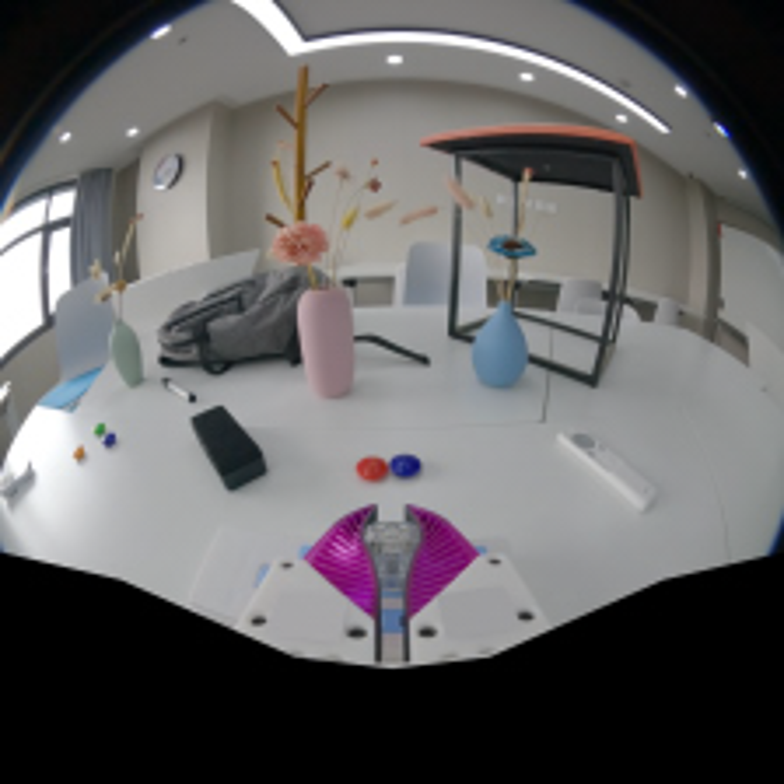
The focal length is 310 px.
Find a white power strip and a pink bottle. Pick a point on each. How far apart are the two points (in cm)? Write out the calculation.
White power strip: pixel (614, 470), depth: about 25.5 cm
Pink bottle: pixel (323, 316), depth: about 38.6 cm
Gap across the image: about 37.4 cm
Depth gap = 38.6 - 25.5 = 13.1 cm
Distance = sqrt(gap across the image^2 + depth gap^2) = sqrt(37.4^2 + 13.1^2) = 39.6 cm
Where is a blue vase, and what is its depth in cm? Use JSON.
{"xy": [498, 355], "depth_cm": 42.9}
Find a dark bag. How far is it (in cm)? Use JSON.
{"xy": [253, 316], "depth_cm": 51.5}
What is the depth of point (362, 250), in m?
2.443
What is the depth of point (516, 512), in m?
0.246
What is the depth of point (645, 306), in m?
2.442
